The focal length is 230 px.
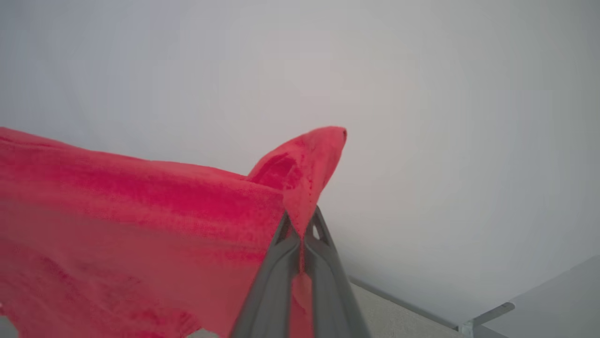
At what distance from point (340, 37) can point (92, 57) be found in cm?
44.3

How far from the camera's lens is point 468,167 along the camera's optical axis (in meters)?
0.32

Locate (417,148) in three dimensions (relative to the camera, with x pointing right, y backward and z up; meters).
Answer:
(0.166, -0.322, 0.030)

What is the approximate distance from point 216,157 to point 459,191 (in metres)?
0.43

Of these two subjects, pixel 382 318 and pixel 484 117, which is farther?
pixel 382 318

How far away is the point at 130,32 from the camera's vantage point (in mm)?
346

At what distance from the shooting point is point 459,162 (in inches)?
12.51

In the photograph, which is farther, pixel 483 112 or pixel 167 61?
pixel 167 61

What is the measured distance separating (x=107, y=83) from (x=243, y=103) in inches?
11.48

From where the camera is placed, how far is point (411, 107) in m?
0.29

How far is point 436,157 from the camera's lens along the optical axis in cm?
32.2

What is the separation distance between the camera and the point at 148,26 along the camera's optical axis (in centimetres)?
33.1

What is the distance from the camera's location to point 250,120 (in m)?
0.38

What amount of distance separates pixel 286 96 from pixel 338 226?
0.29 m

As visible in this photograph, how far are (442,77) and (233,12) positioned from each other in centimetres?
27.0

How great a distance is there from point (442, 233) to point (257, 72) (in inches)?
16.33

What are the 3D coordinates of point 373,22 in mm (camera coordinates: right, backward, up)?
(85, -260, 168)

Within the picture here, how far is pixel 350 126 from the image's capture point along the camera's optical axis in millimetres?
333

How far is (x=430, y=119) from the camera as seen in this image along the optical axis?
0.29 metres

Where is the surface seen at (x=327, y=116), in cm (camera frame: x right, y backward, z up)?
(4.2, -33.4, 7.6)

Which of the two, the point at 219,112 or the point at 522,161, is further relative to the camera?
the point at 219,112
